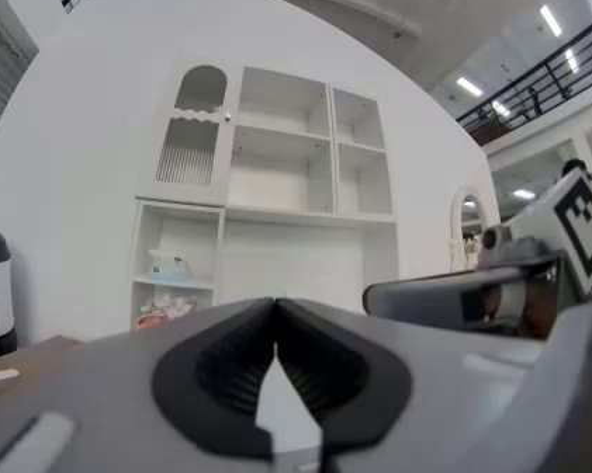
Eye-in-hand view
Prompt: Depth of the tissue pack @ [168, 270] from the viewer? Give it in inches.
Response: About 23.9 in.

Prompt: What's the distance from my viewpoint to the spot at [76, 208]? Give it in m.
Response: I'd estimate 0.652 m.

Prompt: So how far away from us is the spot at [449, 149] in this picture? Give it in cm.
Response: Maybe 150.4 cm.

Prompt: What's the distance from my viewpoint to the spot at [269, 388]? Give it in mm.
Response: 886 mm from the camera.

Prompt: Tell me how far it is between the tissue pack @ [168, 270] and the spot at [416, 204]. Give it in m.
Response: Estimated: 1.383 m.

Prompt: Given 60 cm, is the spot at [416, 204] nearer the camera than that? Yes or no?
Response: No

